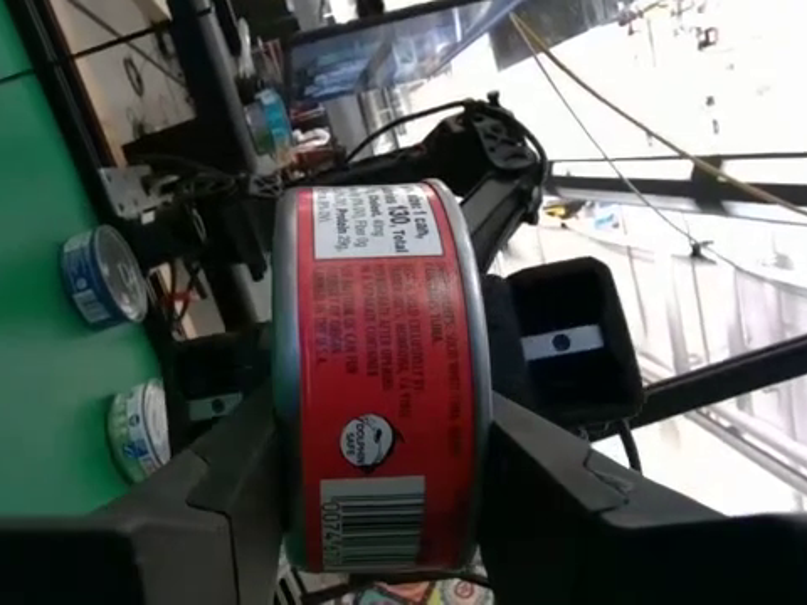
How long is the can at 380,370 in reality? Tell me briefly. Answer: That's around 3 in.
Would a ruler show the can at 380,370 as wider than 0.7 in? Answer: Yes.
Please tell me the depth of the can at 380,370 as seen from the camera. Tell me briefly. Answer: I'd estimate 3 in.
